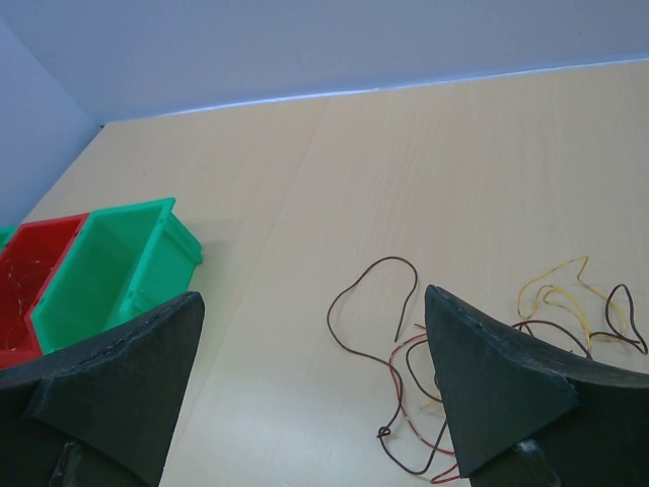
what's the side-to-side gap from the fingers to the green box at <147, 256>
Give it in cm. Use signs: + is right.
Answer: -17.1
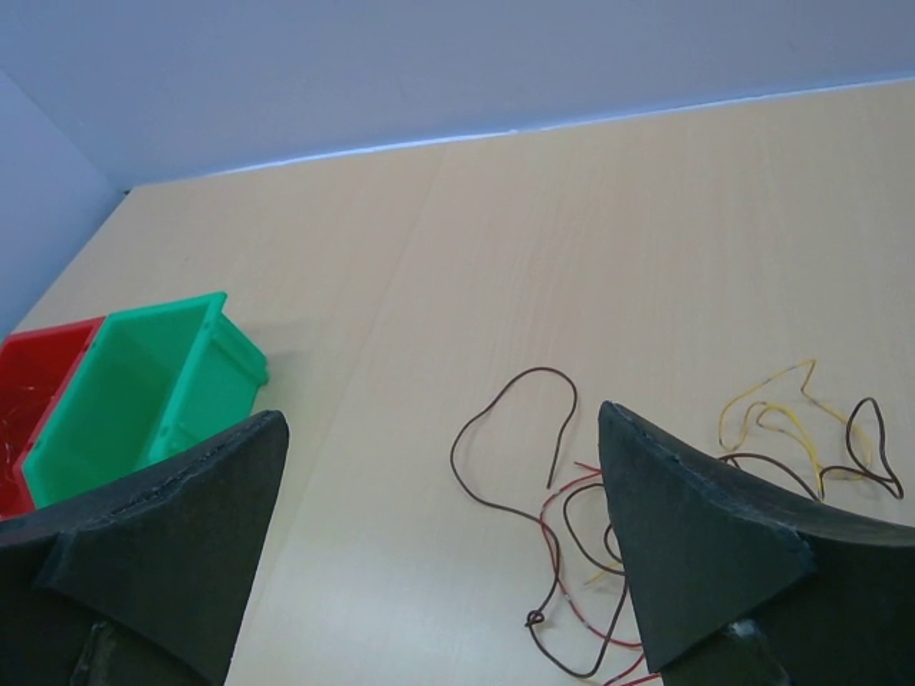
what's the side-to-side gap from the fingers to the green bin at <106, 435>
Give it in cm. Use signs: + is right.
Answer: -27.3
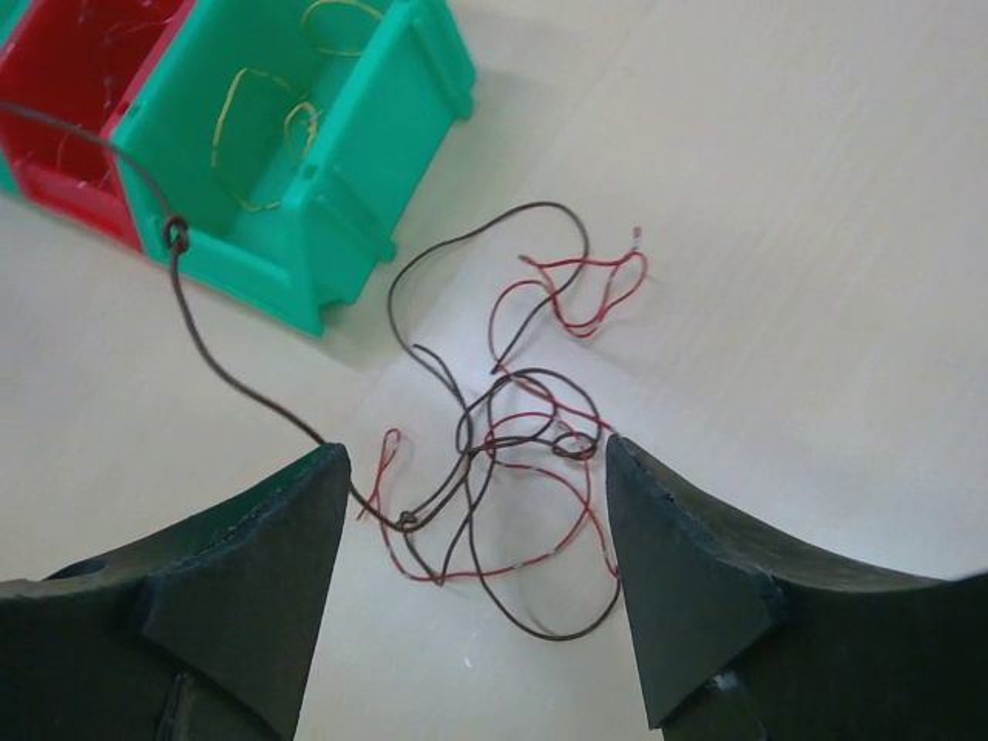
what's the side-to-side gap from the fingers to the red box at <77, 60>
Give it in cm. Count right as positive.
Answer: -24.4
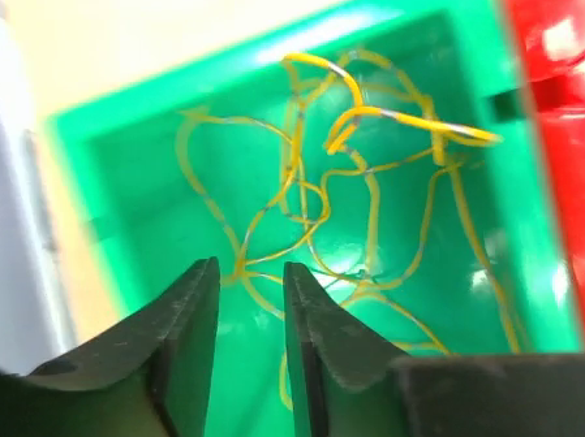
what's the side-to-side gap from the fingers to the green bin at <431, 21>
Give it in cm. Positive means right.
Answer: +4.4
